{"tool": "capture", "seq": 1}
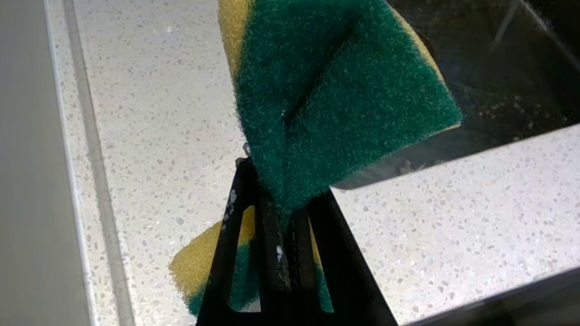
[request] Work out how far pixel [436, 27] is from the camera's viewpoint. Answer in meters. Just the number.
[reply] 0.768
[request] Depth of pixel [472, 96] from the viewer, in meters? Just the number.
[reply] 0.707
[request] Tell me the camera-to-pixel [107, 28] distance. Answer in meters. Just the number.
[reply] 0.410
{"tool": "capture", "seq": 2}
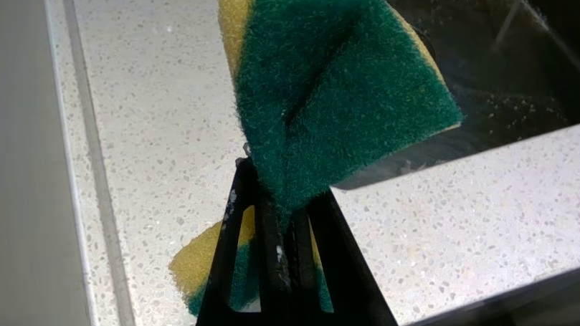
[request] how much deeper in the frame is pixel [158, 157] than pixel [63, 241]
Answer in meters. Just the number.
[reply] 0.110
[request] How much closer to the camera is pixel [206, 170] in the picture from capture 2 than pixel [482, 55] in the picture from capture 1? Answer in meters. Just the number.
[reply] 0.393
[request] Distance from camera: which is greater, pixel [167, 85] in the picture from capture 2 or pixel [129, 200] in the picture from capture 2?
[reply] pixel [167, 85] in the picture from capture 2
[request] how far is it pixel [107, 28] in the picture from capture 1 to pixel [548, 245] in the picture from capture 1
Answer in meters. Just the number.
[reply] 0.394
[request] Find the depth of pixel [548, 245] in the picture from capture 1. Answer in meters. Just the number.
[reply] 0.342
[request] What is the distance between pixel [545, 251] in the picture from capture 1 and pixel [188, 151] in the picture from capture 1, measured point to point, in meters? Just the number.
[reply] 0.266
